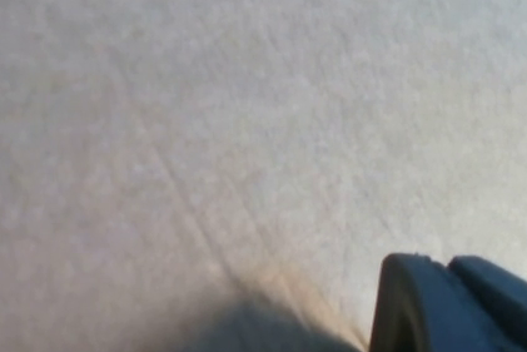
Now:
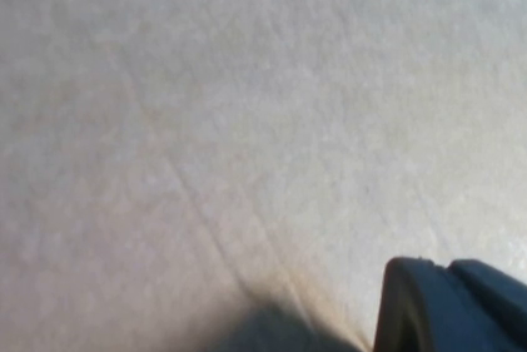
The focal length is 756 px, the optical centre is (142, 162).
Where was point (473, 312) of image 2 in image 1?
on the gripper
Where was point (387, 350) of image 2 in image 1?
on the gripper
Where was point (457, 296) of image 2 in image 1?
on the gripper
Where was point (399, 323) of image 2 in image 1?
on the gripper
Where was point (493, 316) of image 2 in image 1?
on the gripper
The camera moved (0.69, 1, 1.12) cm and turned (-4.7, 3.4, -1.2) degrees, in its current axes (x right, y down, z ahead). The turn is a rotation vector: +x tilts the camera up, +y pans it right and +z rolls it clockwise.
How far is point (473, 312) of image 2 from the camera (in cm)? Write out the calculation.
In image 1: it moves with the camera, so can't triangulate
Depth ≈ 9.9 cm
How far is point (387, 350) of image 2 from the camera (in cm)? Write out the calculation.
In image 1: it moves with the camera, so can't triangulate
Depth ≈ 10.5 cm
